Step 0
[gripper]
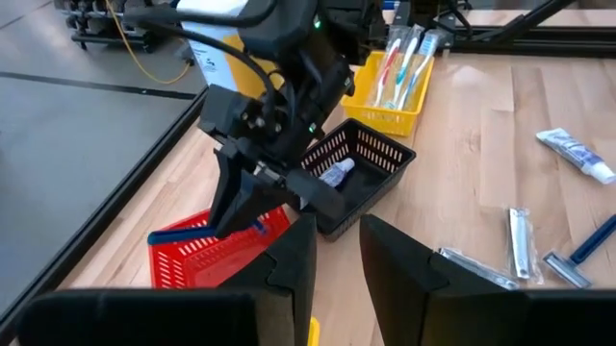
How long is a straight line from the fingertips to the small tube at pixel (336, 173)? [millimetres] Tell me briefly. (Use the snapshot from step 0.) Distance is 304mm.
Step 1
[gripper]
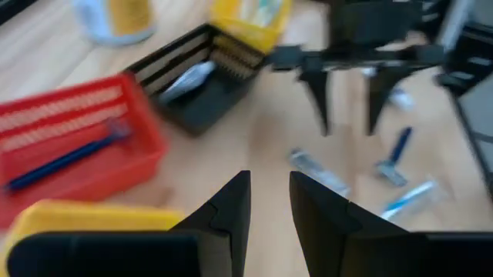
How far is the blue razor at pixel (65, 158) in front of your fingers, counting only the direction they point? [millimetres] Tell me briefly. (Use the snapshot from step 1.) 133mm in the pointing direction.
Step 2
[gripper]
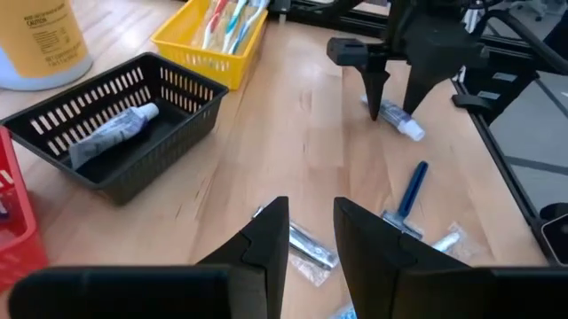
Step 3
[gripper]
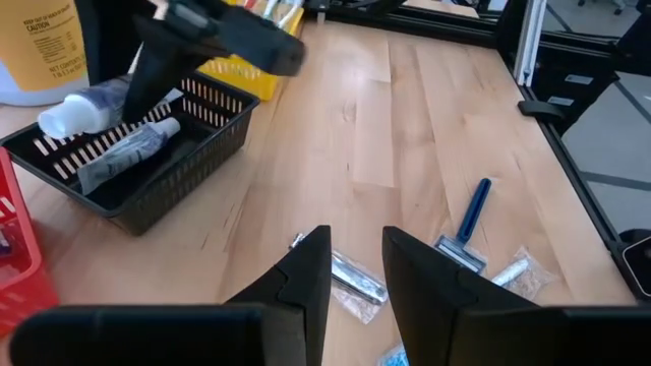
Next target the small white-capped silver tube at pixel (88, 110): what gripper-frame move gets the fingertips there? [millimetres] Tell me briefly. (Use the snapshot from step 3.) 135mm to the left, 35mm up and 76mm forward from the fingertips.
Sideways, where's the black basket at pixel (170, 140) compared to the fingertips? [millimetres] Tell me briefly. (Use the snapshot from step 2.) 110mm to the left, more or less.
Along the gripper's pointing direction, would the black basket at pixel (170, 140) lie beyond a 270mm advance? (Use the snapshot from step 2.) no
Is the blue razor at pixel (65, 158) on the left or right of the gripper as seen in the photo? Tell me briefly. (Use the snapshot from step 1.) Pretty sure it's left.
